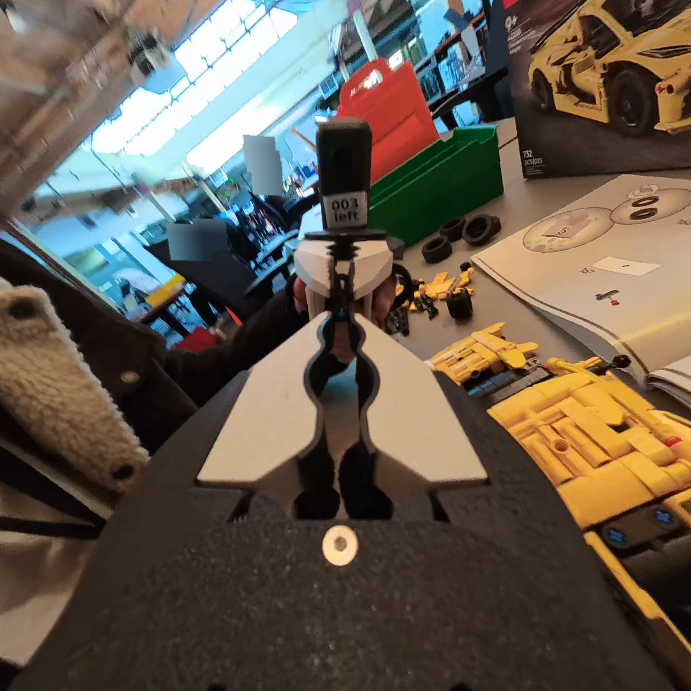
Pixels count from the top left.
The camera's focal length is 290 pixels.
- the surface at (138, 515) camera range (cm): 6
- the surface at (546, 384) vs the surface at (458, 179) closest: surface at (546, 384)
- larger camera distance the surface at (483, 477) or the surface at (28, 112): surface at (28, 112)
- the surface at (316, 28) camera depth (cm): 492
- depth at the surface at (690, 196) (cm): 27
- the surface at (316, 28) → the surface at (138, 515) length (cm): 730
